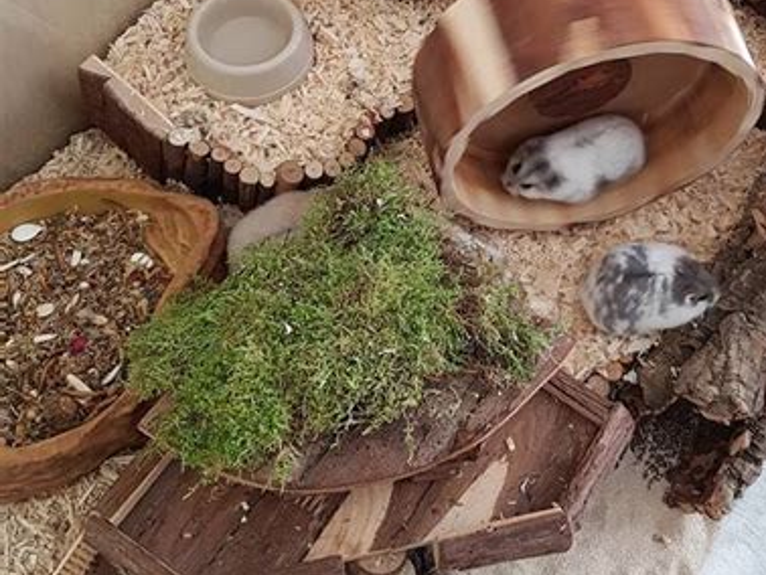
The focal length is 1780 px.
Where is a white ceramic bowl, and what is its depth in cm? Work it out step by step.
Location: (248, 45)
Opposite edges: (187, 43), (313, 47)
Size in pixels = √((313 - 187)² + (47 - 43)²) = 126 px
Actual size ≈ 8.3 cm
Distance = focal length · actual size / size in pixels = 1780 · 8.3 / 126 = 117.3 cm
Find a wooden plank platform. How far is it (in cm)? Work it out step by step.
Location: (363, 521)
Opposite edges: (108, 557), (619, 456)
Size in pixels = √((619 - 108)² + (557 - 456)²) = 521 px
Actual size ≈ 29.2 cm
Distance = focal length · actual size / size in pixels = 1780 · 29.2 / 521 = 99.8 cm
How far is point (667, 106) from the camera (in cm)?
113.0
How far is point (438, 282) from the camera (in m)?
1.015
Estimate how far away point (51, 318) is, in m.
1.064
